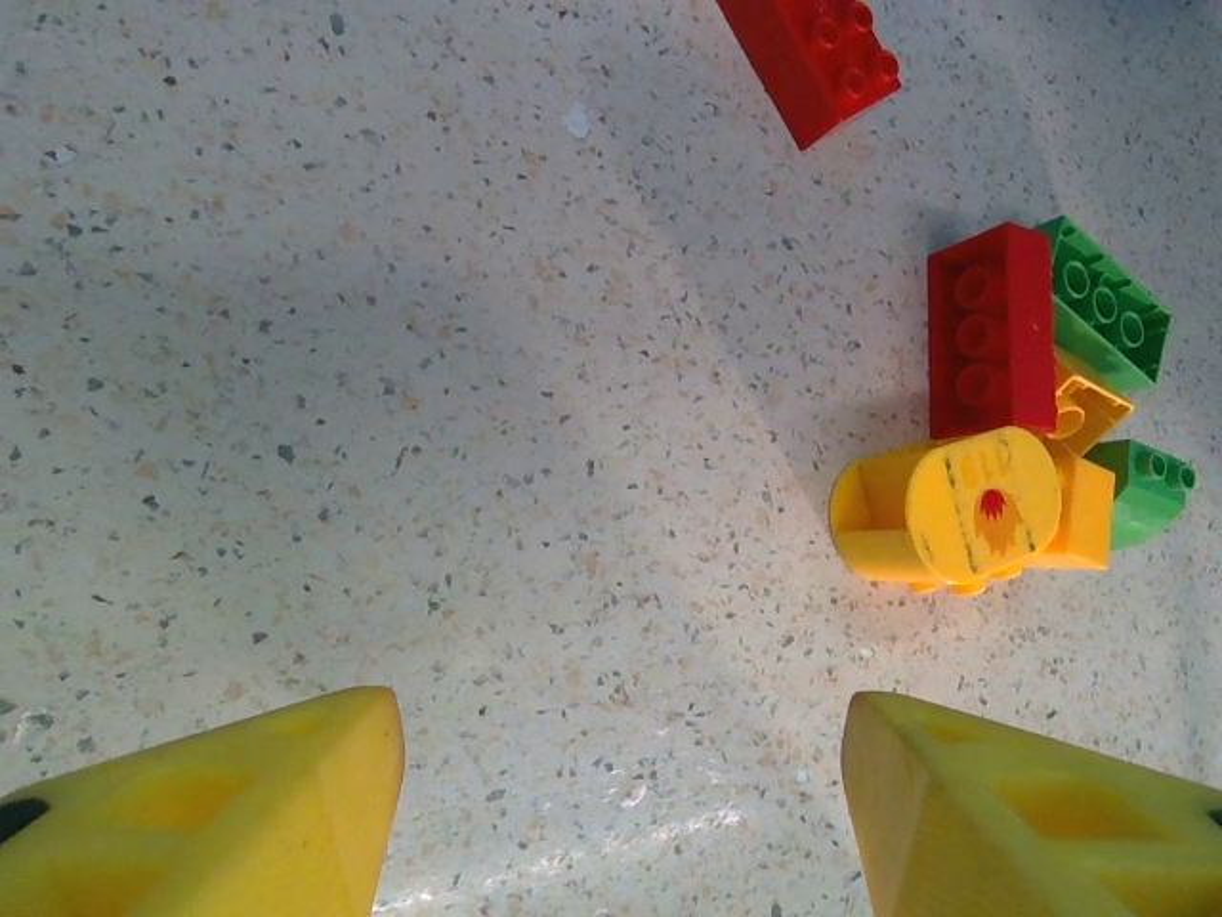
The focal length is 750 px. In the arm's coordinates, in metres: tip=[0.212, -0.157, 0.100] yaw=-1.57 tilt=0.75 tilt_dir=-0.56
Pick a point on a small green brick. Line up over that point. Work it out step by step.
Small green brick: pixel (1156, 482)
Where the gripper would land: (451, 653)
Offset right in the image ≈ 0.226 m
Offset up in the image ≈ 0.048 m
Image right, in the arm's axes = (cos(yaw), sin(yaw)) = (cos(-1.57), sin(-1.57)) = (0.001, -1.000)
Image up, in the arm's axes = (-sin(yaw), cos(yaw)) = (1.000, 0.001)
Move = offset right · image right + offset up · image up = 0.226 · (0.001, -1.000) + 0.048 · (1.000, 0.001) = (0.048, -0.226) m
Target = tip + move = (0.212, -0.157) + (0.048, -0.226) = (0.260, -0.383) m
Distance to move = √(0.048² + (-0.226)²) = 0.231 m
Lined up before the move (within 0.02 m)? 0.231 ≥ 0.02, so no
